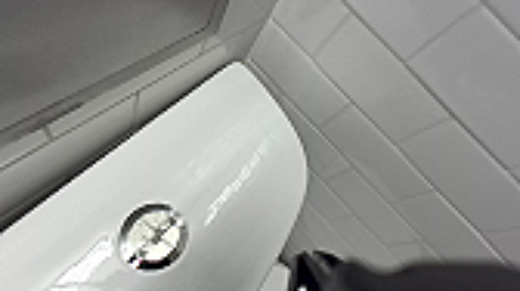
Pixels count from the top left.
the round chrome flush button_width = 61 millimetres
the white square block @ [481, 190] or the round chrome flush button in front = the round chrome flush button
real distance the round chrome flush button @ [153, 230] to the toilet @ [171, 218] = 21 millimetres
